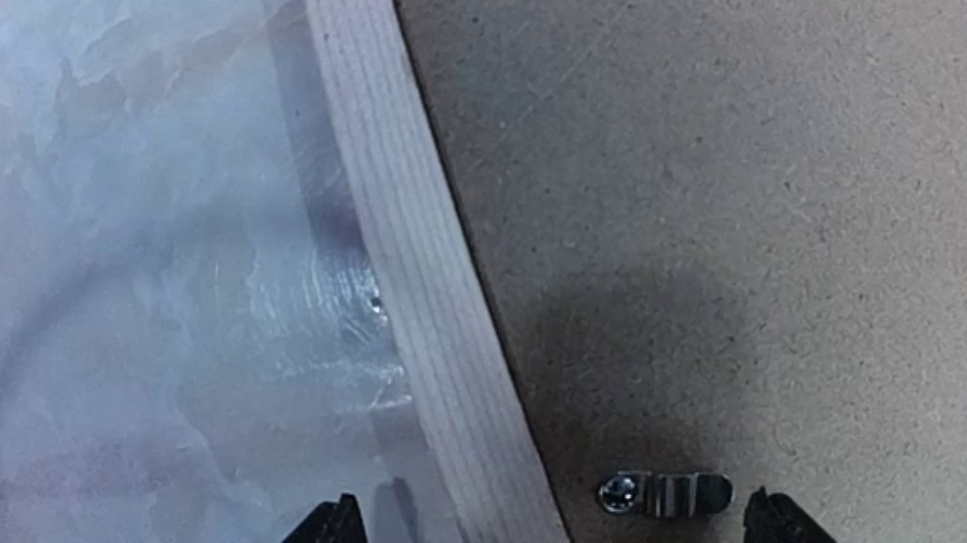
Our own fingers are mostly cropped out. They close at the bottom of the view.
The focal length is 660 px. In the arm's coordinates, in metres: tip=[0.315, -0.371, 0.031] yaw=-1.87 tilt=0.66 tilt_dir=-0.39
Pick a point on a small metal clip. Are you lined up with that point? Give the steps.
Small metal clip: pixel (651, 495)
Spot straight below the gripper: (551, 531)
Offset right in the picture ≈ 0.018 m
Offset up in the picture ≈ 0.003 m
Picture right, in the arm's axes = (cos(yaw), sin(yaw)) = (cos(-1.87), sin(-1.87)) = (-0.295, -0.956)
Picture up, in the arm's axes = (-sin(yaw), cos(yaw)) = (0.956, -0.295)
Move = offset right × picture right + offset up × picture up = 0.018 × (-0.295, -0.956) + 0.003 × (0.956, -0.295) = (-0.002, -0.018) m
Target = tip + move = (0.315, -0.371) + (-0.002, -0.018) = (0.313, -0.389) m
Length of the move = √((-0.002)² + (-0.018)²) = 0.018 m
Lined up (within 0.02 m)? 0.018 < 0.02, so yes
